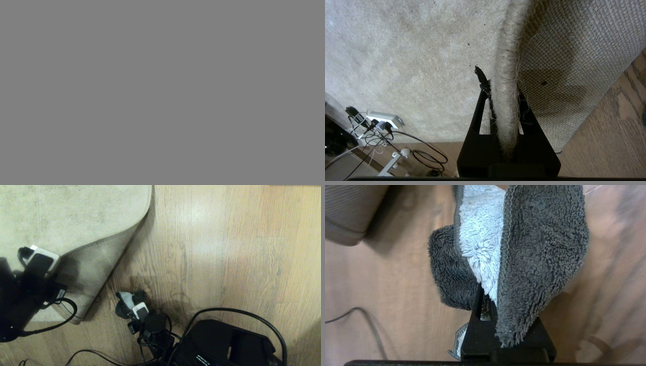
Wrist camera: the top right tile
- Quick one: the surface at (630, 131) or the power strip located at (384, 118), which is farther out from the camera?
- The power strip located at (384, 118) is the farther one.
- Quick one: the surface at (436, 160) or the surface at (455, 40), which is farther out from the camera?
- The surface at (436, 160) is the farther one.
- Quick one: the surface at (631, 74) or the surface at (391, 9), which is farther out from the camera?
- The surface at (391, 9) is the farther one.
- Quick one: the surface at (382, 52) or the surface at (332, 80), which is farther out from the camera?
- The surface at (332, 80) is the farther one.
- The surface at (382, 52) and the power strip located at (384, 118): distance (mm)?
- I'd say 337 millimeters.
